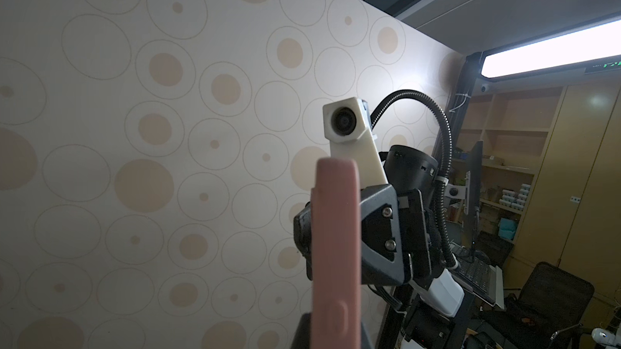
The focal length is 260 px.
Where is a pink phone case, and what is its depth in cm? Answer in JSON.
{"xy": [336, 192], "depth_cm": 6.1}
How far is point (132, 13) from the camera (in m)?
0.48
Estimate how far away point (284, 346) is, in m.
0.70
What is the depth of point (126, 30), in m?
0.48
